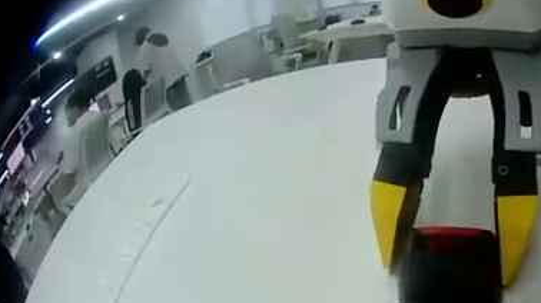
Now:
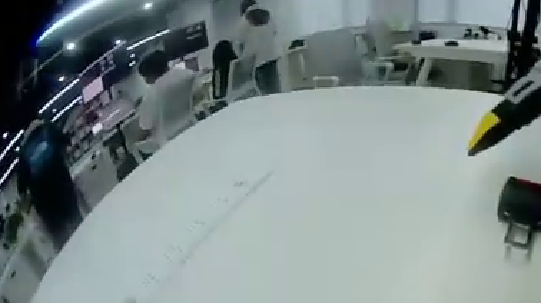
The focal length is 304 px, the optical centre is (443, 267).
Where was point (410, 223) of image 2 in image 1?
[333, 193]
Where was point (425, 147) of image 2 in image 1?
[339, 117]
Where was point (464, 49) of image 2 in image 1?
[371, 24]
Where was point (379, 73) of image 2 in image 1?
[289, 66]
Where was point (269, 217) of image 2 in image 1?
[189, 227]
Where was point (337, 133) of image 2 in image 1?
[247, 127]
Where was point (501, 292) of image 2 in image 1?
hidden
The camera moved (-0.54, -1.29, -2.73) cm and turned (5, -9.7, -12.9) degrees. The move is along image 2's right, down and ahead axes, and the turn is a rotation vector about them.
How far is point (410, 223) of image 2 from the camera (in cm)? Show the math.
In image 1: (333, 193)
Lens distortion: too large to triangulate
Depth by eye ~ 26.4 cm
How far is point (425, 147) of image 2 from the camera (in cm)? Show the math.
In image 1: (339, 117)
Lens distortion: too large to triangulate
Depth by eye ~ 37.7 cm
